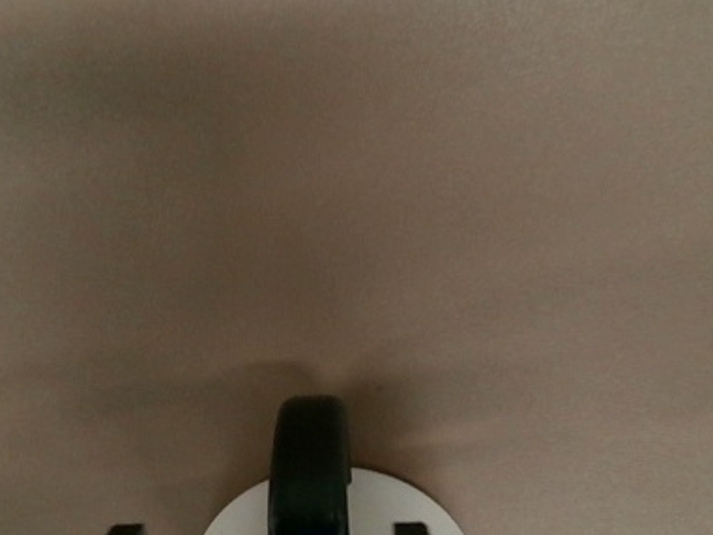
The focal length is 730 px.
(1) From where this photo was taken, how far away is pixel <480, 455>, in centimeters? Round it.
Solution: 21 cm
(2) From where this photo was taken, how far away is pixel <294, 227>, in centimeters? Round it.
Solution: 19 cm
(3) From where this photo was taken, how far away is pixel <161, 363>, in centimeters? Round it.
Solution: 20 cm
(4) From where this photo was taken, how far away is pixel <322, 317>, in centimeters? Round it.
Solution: 19 cm
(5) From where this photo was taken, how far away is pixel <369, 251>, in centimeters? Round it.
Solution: 19 cm
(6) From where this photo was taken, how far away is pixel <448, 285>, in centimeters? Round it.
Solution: 19 cm
